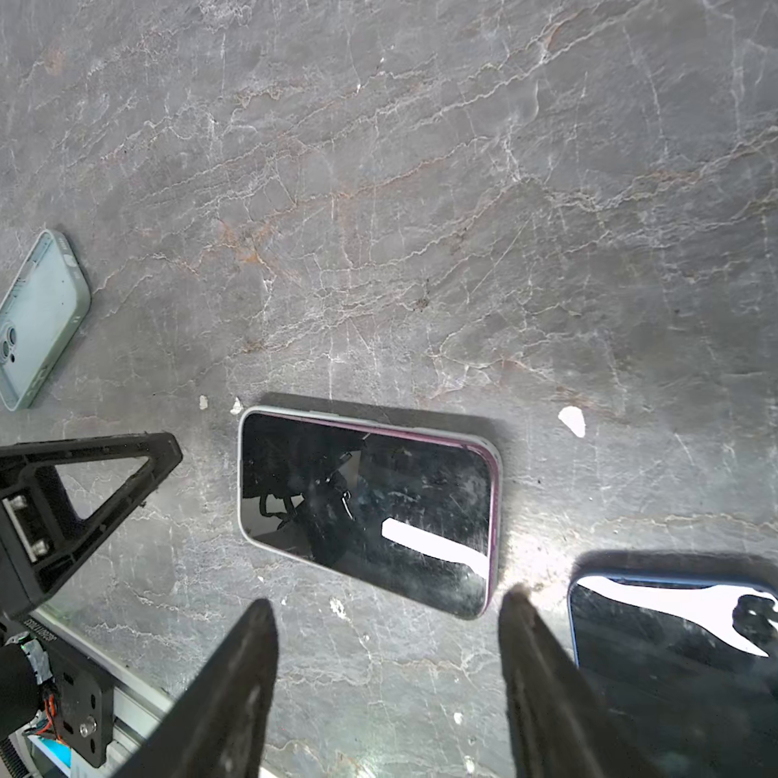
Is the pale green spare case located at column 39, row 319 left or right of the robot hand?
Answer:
left
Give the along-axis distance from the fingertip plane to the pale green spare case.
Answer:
around 292mm
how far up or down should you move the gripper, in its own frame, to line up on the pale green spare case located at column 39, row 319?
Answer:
down by 42mm
